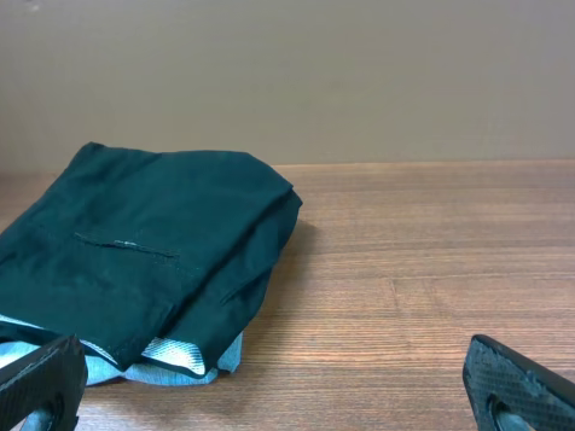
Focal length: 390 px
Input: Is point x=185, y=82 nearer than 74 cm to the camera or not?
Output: yes
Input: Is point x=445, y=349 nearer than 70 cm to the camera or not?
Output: yes
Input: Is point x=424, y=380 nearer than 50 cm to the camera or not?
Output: yes
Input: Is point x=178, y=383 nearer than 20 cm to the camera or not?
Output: no
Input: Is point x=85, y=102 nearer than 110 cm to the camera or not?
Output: yes
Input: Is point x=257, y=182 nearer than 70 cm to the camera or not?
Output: yes
